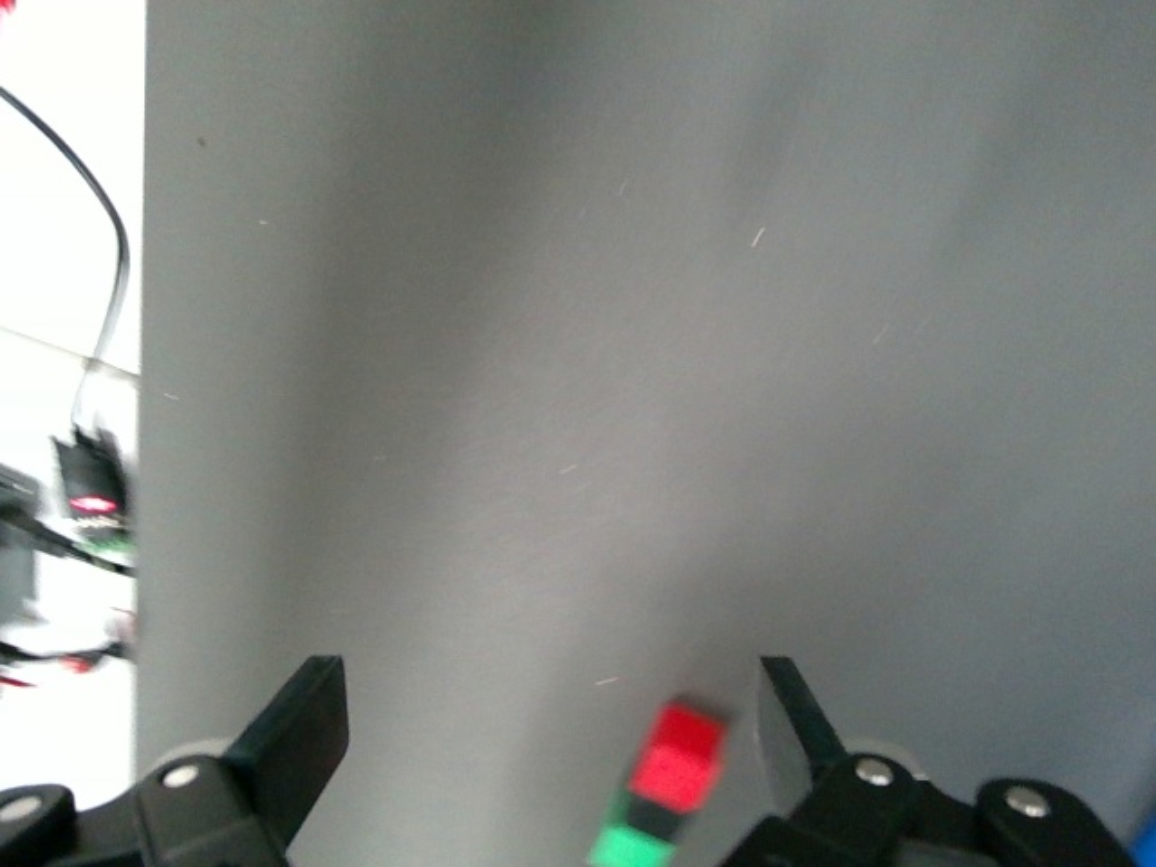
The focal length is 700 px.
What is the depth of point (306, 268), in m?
0.35
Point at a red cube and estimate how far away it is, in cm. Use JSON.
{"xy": [680, 763], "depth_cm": 36.4}
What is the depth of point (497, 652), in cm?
41.2
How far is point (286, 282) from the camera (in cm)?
35.5
